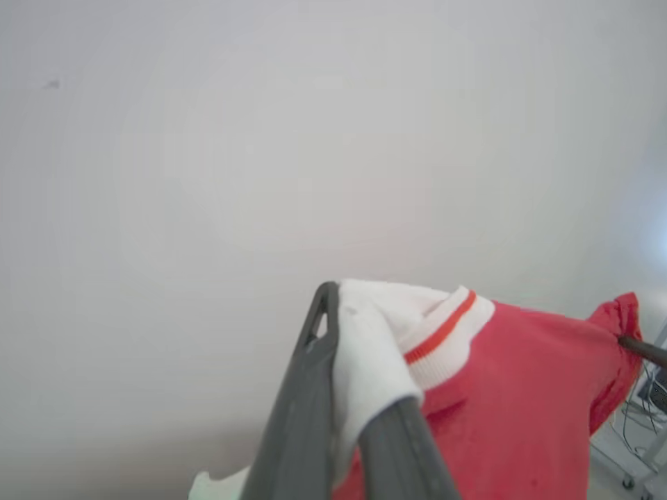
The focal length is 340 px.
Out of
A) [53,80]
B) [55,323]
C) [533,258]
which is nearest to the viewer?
[53,80]

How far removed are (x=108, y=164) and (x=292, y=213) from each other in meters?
0.14

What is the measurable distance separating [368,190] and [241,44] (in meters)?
0.16

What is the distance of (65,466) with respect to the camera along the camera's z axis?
1.027 feet

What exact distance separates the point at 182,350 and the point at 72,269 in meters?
0.11

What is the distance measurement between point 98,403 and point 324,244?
0.24m

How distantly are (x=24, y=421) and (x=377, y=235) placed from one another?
0.35 meters

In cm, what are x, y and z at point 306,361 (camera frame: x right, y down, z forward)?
(-0.6, 2.4, 7.5)

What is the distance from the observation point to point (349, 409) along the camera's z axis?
0.216 feet

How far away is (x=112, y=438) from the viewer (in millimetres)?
321

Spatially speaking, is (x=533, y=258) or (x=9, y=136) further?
(x=533, y=258)

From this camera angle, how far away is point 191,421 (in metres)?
0.35

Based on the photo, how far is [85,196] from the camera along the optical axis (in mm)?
243

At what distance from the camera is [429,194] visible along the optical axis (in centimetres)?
36.6

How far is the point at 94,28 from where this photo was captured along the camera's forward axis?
21.4cm

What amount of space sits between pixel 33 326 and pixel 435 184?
374mm

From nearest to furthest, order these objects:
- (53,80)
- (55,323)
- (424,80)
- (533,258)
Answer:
1. (53,80)
2. (55,323)
3. (424,80)
4. (533,258)

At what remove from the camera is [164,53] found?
234mm

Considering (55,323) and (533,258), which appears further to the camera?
(533,258)

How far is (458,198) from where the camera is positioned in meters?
0.38

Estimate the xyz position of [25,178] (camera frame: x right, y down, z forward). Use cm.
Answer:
(-20.5, -4.7, 22.6)

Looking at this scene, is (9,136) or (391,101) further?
(391,101)

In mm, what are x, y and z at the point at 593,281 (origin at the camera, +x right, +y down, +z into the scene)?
(435, 54, 569)
